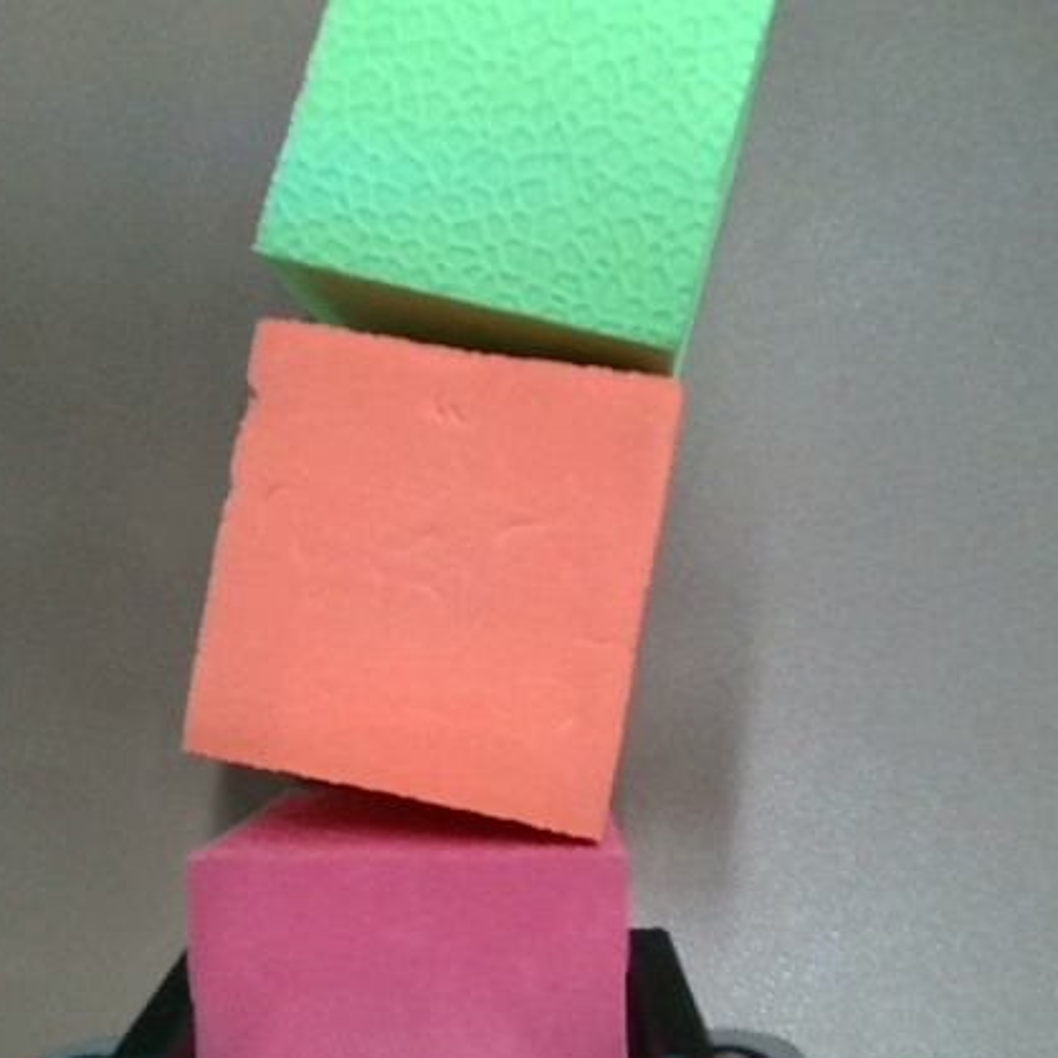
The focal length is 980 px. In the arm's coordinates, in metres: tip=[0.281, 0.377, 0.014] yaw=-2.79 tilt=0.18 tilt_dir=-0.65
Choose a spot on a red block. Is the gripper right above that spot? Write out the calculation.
Red block: pixel (411, 1013)
Going straight down, the gripper lands at: (431, 968)
Gap right in the image ~ 0.002 m
Gap up in the image ~ 0.007 m (measured in the arm's xy plane; from this camera angle, the point appears below the landing spot)
Image right, in the arm's axes = (cos(yaw), sin(yaw)) = (cos(-2.79), sin(-2.79)) = (-0.939, -0.344)
Image up, in the arm's axes = (-sin(yaw), cos(yaw)) = (0.344, -0.939)
Move = gap right * image right + gap up * image up = 0.002 * (-0.939, -0.344) + 0.007 * (0.344, -0.939) = (0.001, -0.007) m
New position = tip + move = (0.281, 0.377) + (0.001, -0.007) = (0.282, 0.370) m
Distance to move = sqrt(0.001**2 + (-0.007)**2) = 0.007 m
Lined up (within 0.02 m)? 0.007 < 0.02, so yes
